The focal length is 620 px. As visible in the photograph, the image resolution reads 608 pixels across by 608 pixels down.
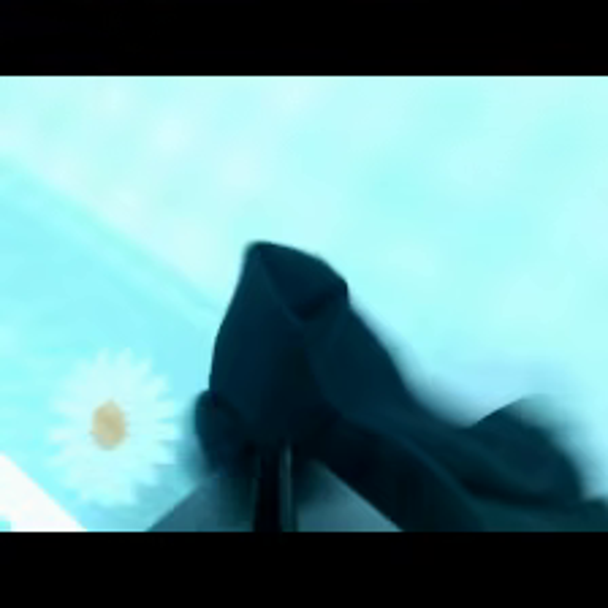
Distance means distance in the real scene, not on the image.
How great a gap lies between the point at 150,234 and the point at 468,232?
10.03 inches

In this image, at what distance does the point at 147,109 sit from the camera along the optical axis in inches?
21.32

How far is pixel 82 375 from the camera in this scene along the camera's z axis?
0.524m

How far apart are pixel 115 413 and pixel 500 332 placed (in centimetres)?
30.0

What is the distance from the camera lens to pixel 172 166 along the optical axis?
52.3cm

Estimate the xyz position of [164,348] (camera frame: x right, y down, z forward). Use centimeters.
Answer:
(-8.0, 0.9, 49.9)

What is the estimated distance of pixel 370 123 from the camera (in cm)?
45.8

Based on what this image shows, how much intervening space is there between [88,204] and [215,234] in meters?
0.135

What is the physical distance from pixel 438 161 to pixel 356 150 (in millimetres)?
61

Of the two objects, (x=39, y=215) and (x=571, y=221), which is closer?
(x=571, y=221)

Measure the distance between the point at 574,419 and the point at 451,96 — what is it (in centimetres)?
23.4

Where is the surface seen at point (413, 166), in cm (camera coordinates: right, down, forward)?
(10.6, -12.1, 44.0)

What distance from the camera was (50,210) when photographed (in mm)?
569

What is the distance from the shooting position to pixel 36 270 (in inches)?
22.19

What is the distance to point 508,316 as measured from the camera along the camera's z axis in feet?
1.321

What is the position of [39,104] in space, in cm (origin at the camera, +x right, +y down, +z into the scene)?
(-21.3, -22.1, 59.1)

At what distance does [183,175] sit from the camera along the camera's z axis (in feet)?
1.698

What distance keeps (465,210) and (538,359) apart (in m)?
0.110

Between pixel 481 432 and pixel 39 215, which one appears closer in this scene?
pixel 481 432

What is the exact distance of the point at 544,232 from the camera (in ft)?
1.310
